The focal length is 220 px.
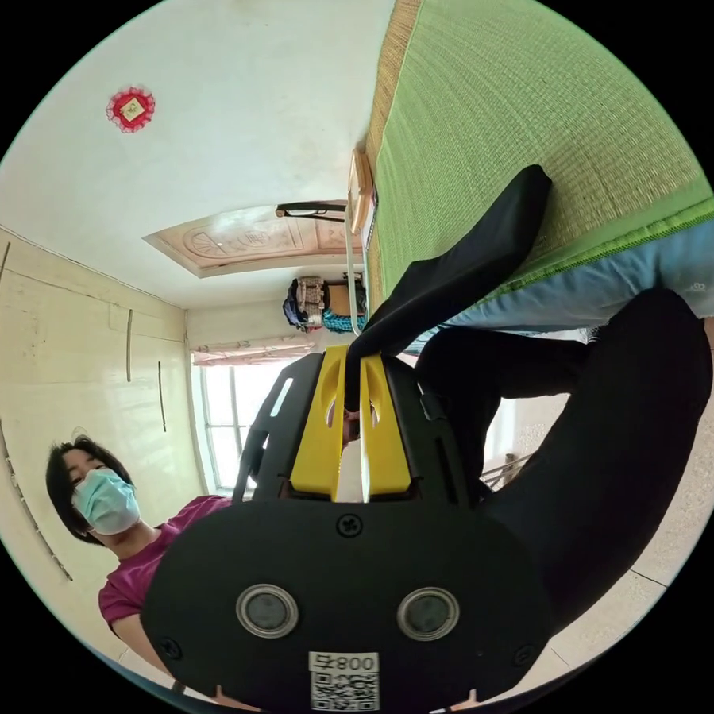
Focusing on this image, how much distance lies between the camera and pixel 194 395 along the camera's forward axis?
4.88 metres

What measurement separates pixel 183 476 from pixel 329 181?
672.8cm

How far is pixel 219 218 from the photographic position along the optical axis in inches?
82.73

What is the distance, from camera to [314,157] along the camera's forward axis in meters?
1.40

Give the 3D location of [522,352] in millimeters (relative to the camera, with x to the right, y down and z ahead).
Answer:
(506, -14, 572)

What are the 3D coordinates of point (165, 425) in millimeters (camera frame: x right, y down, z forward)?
(-4414, 1588, 3873)

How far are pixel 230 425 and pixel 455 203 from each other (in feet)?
20.93

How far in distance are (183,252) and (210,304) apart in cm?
228.2

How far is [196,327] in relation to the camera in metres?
4.82

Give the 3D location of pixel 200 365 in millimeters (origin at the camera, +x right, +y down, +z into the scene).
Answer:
(-3928, 222, 4797)

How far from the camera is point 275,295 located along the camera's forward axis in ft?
15.62

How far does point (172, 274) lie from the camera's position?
2.96 meters

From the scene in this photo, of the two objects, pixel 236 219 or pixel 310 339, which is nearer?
pixel 236 219

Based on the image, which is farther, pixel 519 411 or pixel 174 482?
pixel 174 482

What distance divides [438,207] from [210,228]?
2981mm

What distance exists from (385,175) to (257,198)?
1.53m

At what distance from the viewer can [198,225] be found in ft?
6.97

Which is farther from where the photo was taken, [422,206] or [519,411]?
[519,411]

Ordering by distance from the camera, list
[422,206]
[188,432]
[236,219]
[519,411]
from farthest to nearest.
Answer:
[188,432]
[236,219]
[519,411]
[422,206]

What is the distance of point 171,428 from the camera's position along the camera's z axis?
4.05 meters

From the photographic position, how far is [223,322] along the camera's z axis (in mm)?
4890

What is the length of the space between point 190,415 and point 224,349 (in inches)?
83.50

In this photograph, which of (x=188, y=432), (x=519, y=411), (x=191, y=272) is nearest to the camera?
(x=519, y=411)
